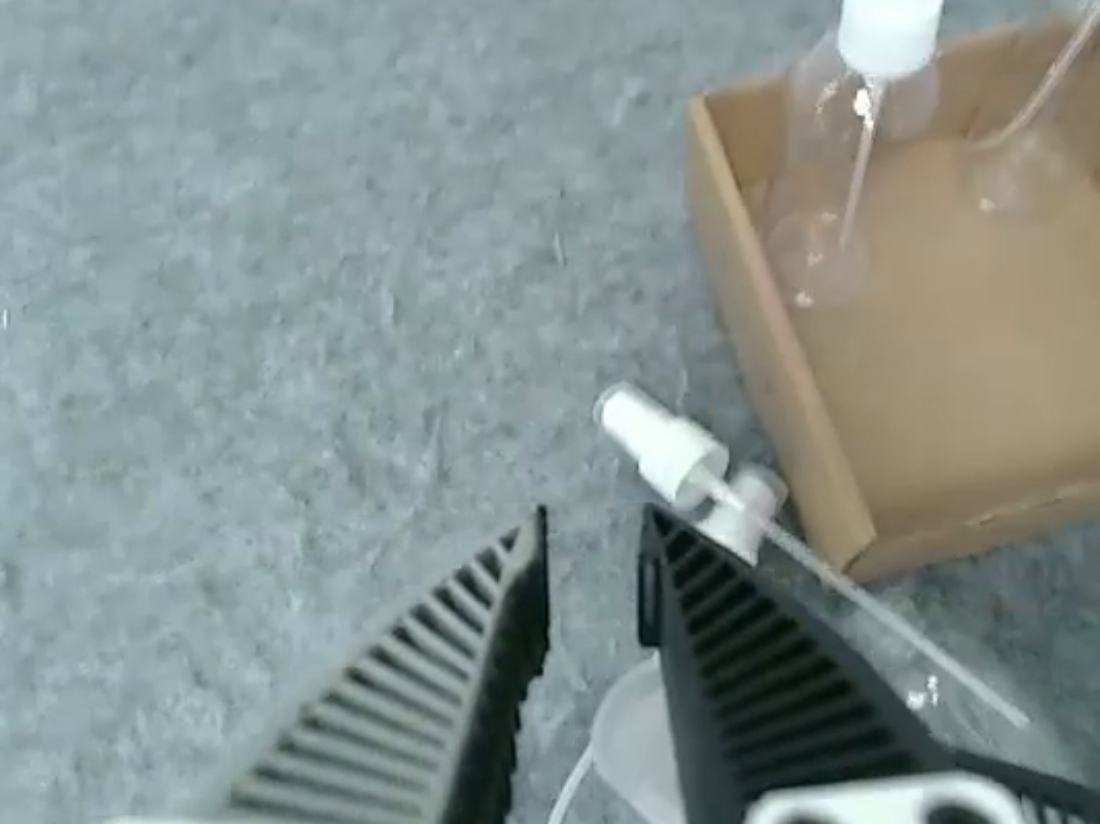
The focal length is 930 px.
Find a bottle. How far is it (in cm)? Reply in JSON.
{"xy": [868, 83], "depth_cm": 23.7}
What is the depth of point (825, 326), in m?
0.320
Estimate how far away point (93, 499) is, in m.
0.298
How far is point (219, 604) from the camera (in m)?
0.283
